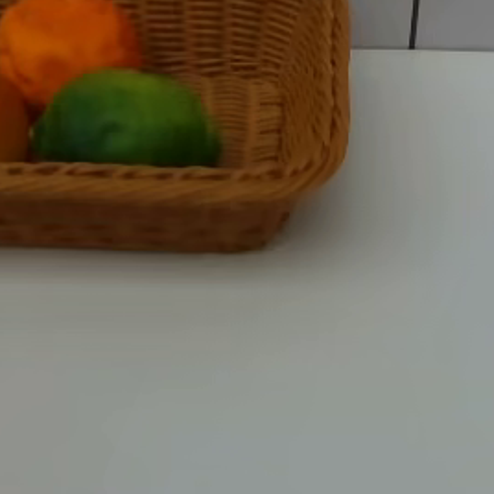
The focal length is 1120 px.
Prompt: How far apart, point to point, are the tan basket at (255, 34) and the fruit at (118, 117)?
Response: 15.1 cm

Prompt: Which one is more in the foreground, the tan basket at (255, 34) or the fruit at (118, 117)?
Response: The fruit

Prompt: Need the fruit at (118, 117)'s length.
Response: 8.0 cm

